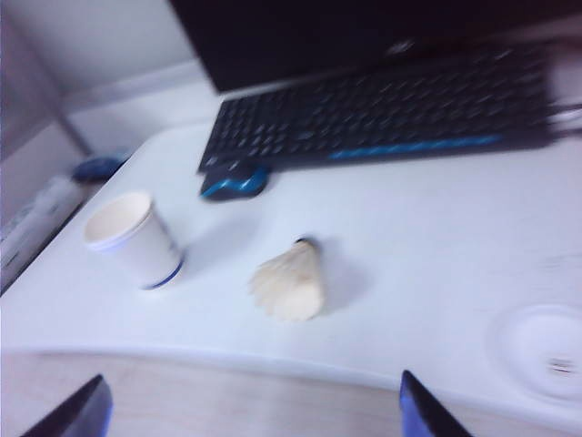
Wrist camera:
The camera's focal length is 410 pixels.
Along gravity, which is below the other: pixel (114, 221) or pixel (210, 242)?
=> pixel (210, 242)
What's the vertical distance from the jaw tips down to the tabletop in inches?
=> 7.5
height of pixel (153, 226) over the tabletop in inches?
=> 2.9
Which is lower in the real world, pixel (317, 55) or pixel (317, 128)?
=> pixel (317, 128)
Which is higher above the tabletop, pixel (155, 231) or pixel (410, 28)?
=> pixel (410, 28)
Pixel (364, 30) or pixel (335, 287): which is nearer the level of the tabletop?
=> pixel (335, 287)
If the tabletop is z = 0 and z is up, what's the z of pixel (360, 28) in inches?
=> 4.6
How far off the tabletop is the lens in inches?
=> 10.7
